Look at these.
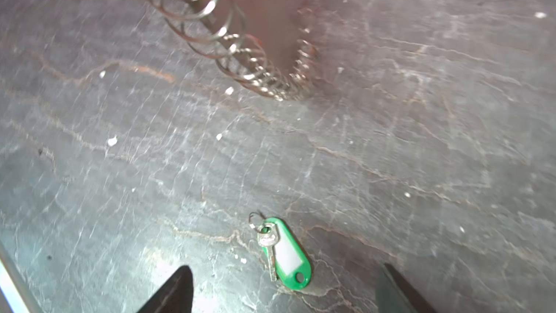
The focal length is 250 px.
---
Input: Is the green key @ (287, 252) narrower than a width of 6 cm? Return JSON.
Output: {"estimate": true}
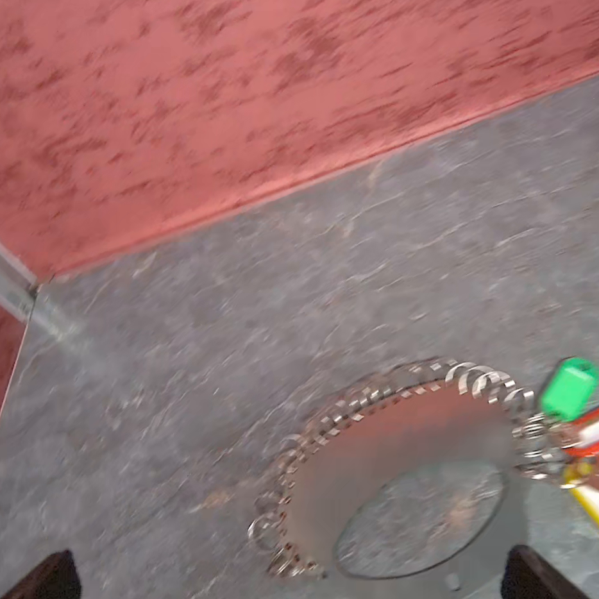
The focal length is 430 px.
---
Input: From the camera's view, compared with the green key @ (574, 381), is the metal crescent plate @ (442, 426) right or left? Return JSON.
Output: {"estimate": "left"}
